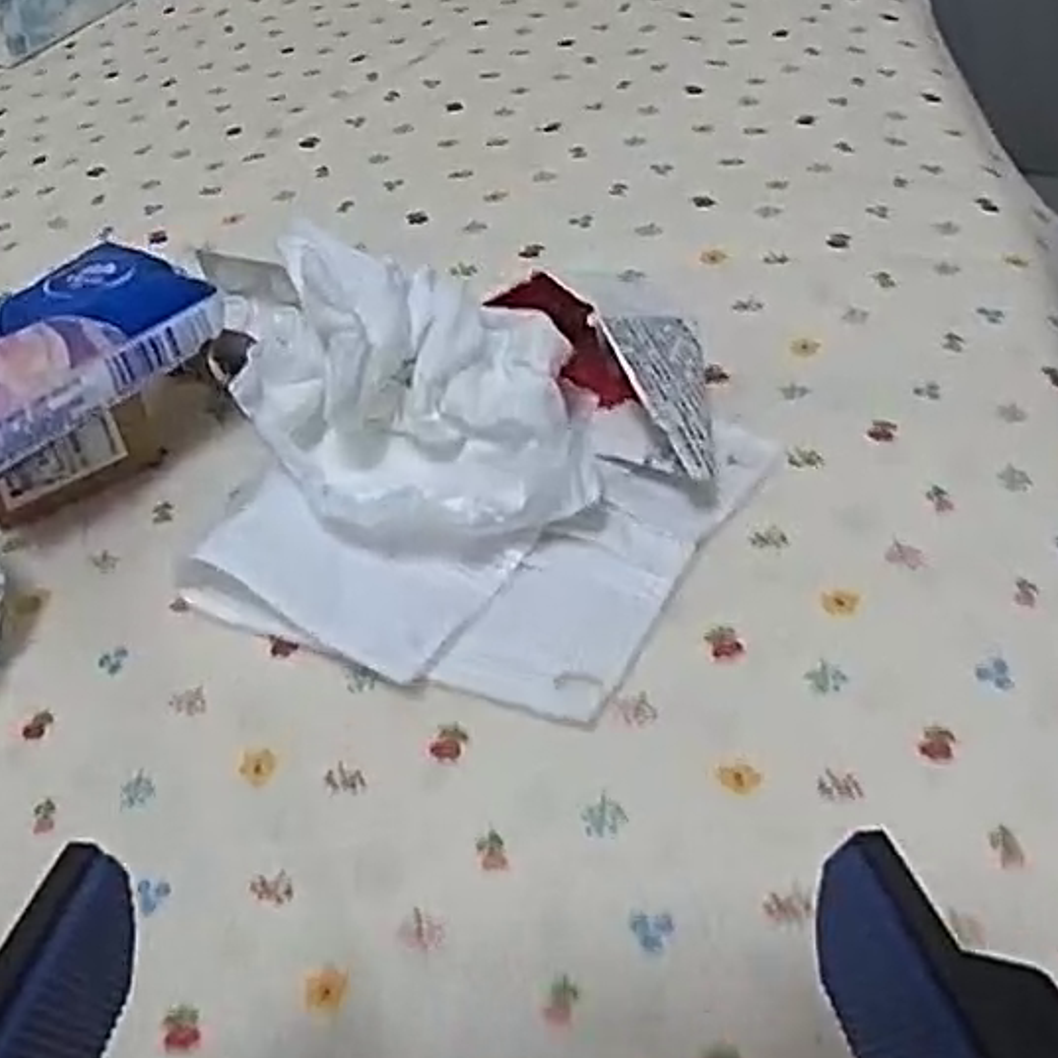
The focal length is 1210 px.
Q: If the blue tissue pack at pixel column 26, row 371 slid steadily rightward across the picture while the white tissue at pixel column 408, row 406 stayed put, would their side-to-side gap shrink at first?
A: yes
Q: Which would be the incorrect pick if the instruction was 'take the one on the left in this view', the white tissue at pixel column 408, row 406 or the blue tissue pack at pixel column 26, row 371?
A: the white tissue
